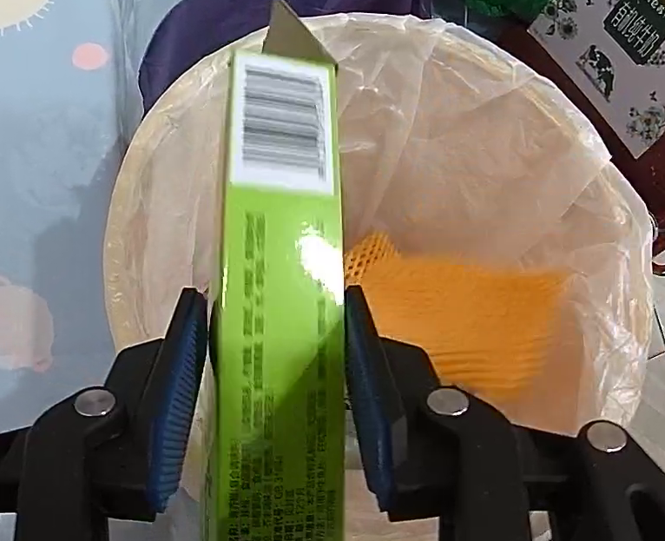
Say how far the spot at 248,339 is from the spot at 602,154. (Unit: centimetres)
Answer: around 23.0 cm
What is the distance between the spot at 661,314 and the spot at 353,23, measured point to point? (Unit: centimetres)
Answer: around 137.0 cm
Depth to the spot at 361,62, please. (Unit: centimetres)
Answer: around 26.4 cm
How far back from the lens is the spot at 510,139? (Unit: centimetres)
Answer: around 28.6 cm
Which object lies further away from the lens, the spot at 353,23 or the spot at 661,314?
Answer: the spot at 661,314
